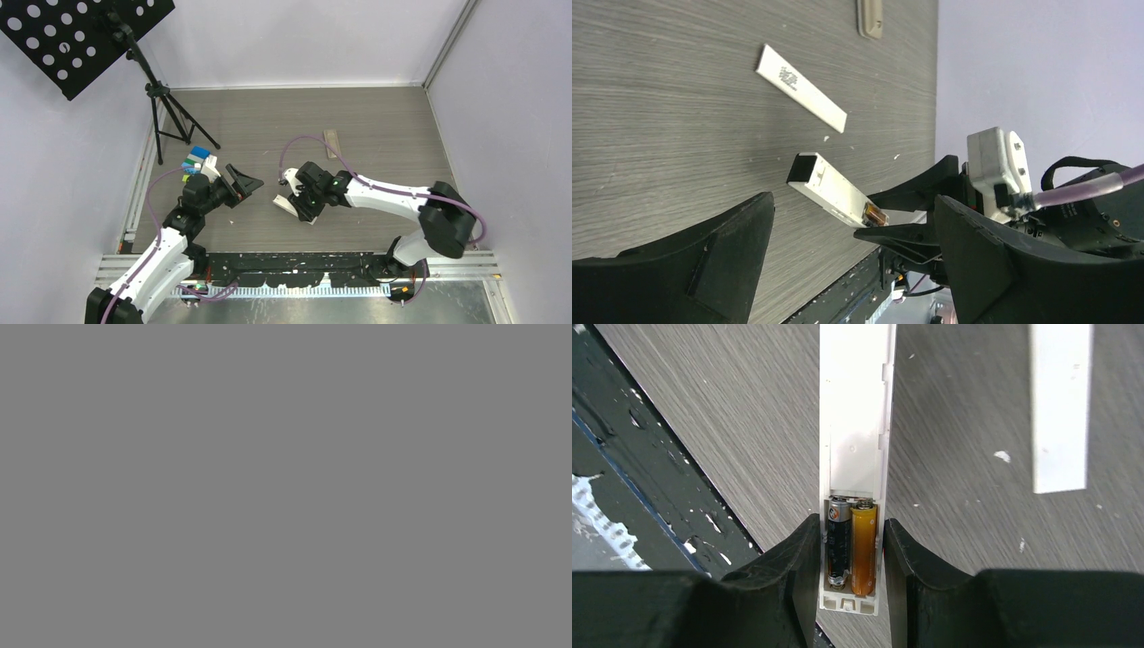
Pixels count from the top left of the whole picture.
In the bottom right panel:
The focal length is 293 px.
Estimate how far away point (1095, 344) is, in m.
0.15
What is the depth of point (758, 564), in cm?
8.2
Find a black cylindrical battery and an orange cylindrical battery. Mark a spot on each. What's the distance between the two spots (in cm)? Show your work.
Black cylindrical battery: at (839, 543), depth ≈ 13.1 cm
Orange cylindrical battery: at (864, 547), depth ≈ 12.9 cm
Offset across the image ≈ 1.1 cm
Depth offset = 13.1 - 12.9 = 0.2 cm
Straight-line distance = √(offset across the image² + depth offset²) = √(1.1² + 0.2²) = 1.1 cm
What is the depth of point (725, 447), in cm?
21.3
